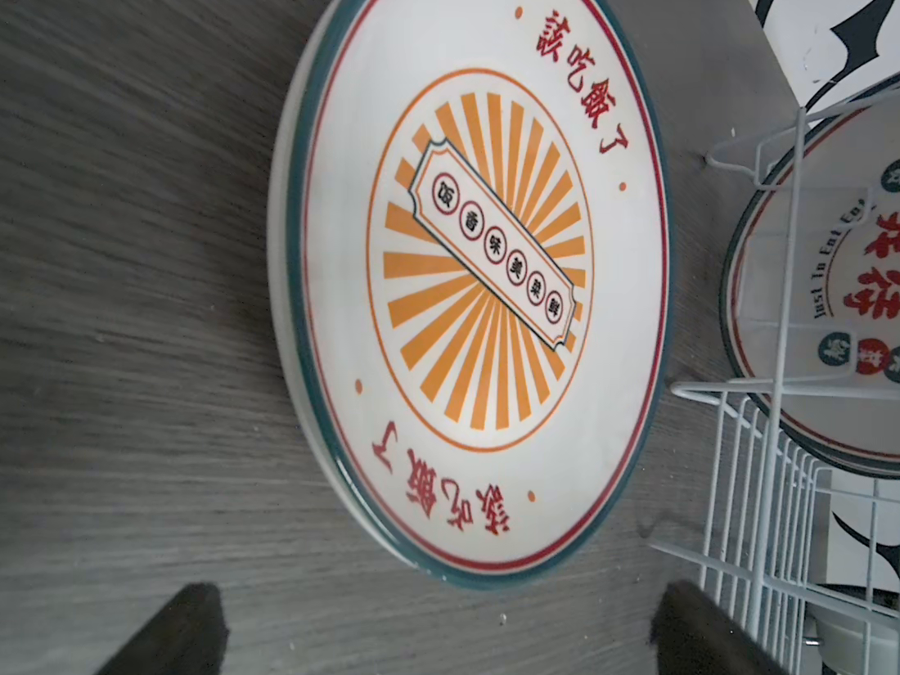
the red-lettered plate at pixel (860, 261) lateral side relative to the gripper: Right.
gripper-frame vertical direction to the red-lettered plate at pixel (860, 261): Down.
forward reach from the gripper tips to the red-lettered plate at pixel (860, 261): 22 cm.
